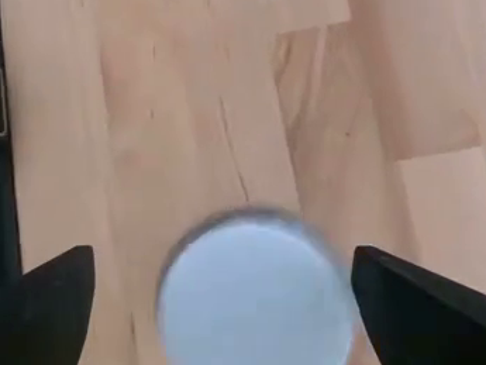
Please give the horizontal and the vertical move that line up the jaws with the cap seen at x=323, y=337.
=> Right 23 millimetres and down 18 millimetres
